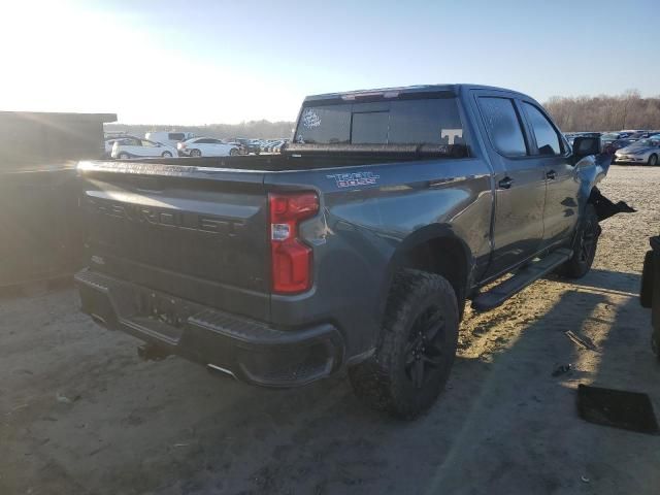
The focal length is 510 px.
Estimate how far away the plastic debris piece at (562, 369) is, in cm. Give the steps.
Edges: (551, 374), (573, 367)
Real size ≈ 17.4 cm
Size in pixels = √((573 - 551)² + (374 - 367)²) = 23 px
Depth = focal length × real size / size in pixels = 510 × 17.4 / 23 = 385.8 cm
